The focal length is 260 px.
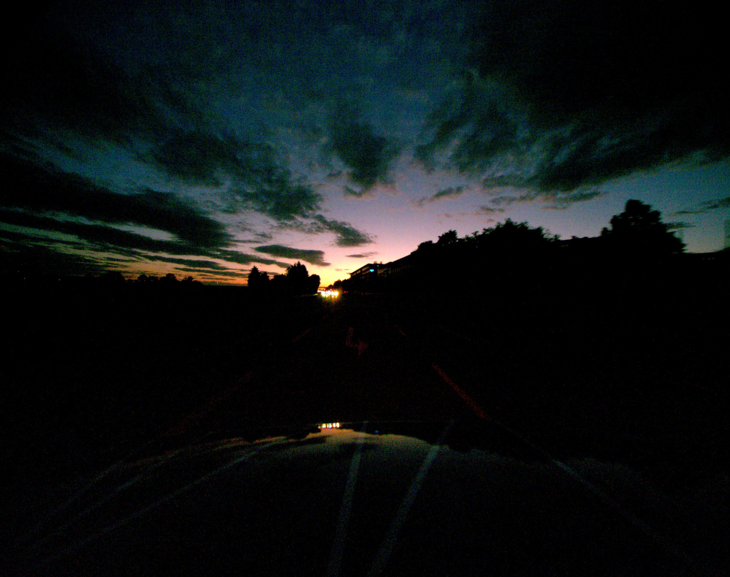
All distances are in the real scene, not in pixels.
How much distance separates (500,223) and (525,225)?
2891mm

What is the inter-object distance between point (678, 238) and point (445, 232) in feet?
94.0

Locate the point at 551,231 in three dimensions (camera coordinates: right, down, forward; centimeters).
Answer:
(1856, -596, 2570)

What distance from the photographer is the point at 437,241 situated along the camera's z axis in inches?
1947

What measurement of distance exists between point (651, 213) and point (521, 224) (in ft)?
48.9

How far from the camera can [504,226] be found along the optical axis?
32241mm

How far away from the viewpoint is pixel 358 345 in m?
7.78

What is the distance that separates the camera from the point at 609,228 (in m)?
32.3

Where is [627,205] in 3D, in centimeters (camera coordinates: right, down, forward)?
(3224, -1060, 3159)

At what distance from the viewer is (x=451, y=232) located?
48586mm

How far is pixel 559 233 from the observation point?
83.5 ft

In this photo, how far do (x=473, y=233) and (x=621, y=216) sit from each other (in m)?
17.3

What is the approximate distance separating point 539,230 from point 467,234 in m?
15.8

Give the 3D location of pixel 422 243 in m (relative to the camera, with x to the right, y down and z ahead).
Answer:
(12.20, -10.51, 56.14)

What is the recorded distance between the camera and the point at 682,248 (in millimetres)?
26571

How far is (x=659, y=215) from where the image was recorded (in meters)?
30.3

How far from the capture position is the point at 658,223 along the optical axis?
30.5 metres
